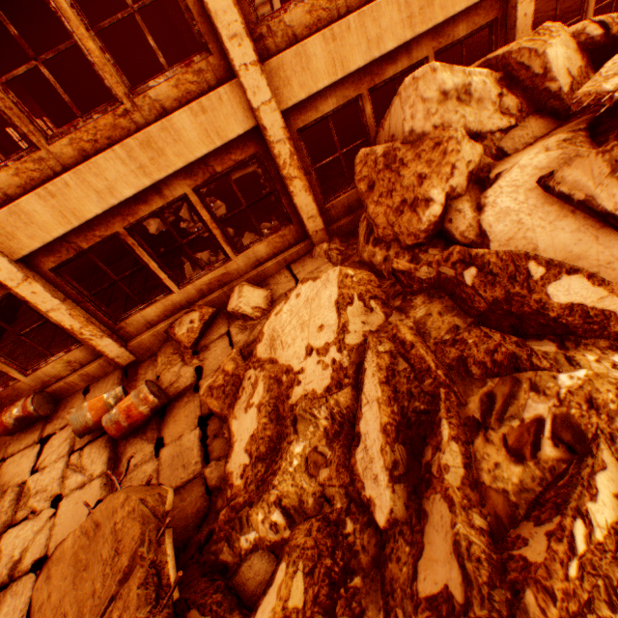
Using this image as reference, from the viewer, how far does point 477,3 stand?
5.39 meters

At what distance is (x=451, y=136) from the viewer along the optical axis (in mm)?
4113

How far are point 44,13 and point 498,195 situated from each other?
11.2m

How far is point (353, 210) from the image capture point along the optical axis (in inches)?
269

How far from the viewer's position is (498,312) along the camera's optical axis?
10.5 ft

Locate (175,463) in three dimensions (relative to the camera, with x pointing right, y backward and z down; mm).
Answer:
(-2019, -4664, 2339)

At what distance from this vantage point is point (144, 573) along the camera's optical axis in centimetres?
262

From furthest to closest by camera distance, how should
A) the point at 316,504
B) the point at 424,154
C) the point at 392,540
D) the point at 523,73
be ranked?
the point at 523,73
the point at 424,154
the point at 316,504
the point at 392,540

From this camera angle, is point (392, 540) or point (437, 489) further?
point (392, 540)

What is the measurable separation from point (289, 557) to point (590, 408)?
2.67 meters

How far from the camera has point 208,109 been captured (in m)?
4.82

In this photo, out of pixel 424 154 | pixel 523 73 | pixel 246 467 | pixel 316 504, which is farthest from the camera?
pixel 523 73

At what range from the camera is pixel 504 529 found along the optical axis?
2205 millimetres

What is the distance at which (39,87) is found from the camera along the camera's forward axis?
30.7 ft

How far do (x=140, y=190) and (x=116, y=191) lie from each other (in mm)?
354

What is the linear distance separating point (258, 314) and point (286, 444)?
2.91 m

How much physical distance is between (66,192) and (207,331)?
3.31m

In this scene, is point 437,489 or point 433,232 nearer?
point 437,489

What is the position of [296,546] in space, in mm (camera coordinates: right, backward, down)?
(-100, -2549, 1955)

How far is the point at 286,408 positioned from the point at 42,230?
485 centimetres

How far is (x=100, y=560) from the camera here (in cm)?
292

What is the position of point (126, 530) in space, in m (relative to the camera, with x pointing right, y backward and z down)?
(-1.69, -2.87, 2.06)

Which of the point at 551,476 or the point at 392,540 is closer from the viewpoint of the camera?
the point at 551,476
